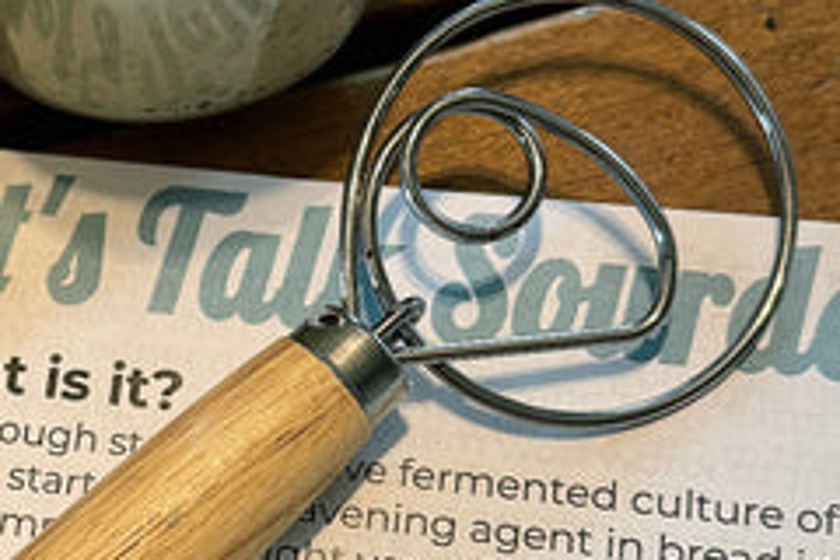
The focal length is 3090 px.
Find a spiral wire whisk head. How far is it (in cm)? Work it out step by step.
Position in the image: (523, 204)
Edges: (344, 187), (792, 239)
Size in pixels = √((792 - 344)² + (239 - 187)²) = 451 px
Real size ≈ 8.1 cm
Depth = focal length · real size / size in pixels = 3090 · 8.1 / 451 = 55.5 cm
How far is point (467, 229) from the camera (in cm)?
55.6
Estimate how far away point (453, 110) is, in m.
0.565
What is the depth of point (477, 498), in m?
0.545
